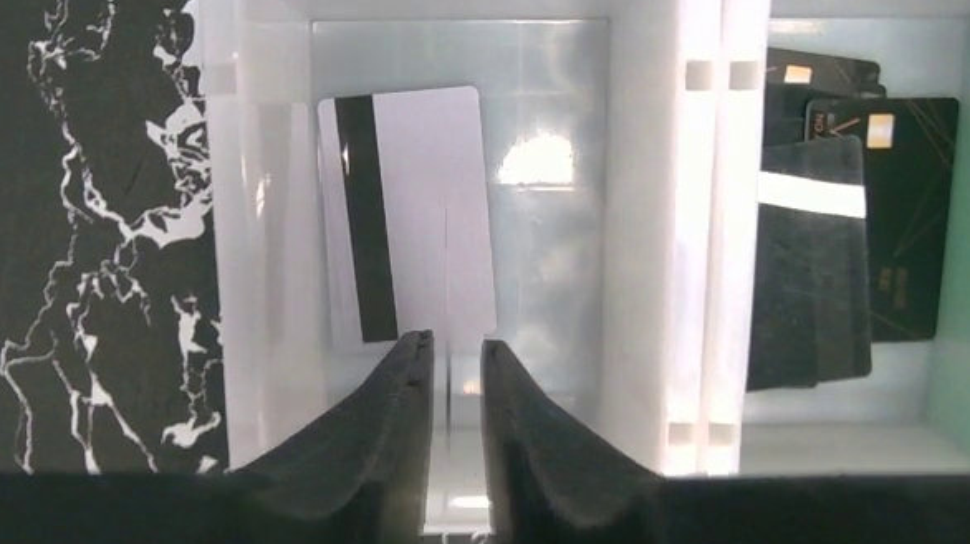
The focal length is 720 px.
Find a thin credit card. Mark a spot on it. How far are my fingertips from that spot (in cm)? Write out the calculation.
Where the fingertips would meet: at (452, 353), depth: about 14.9 cm
Thin credit card: at (902, 128), depth: about 24.0 cm
Forward = object depth - fingertip depth = 24.0 - 14.9 = 9.1 cm
Right of the fingertips: about 15.1 cm
Down from the fingertips: about -6.5 cm
Straight-line distance = sqrt(forward^2 + right^2 + down^2) = sqrt(9.1^2 + 15.1^2 + (-6.5)^2) = 18.8 cm
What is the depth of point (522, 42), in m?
0.24
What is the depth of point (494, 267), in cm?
25.1
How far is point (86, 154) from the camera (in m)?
0.25
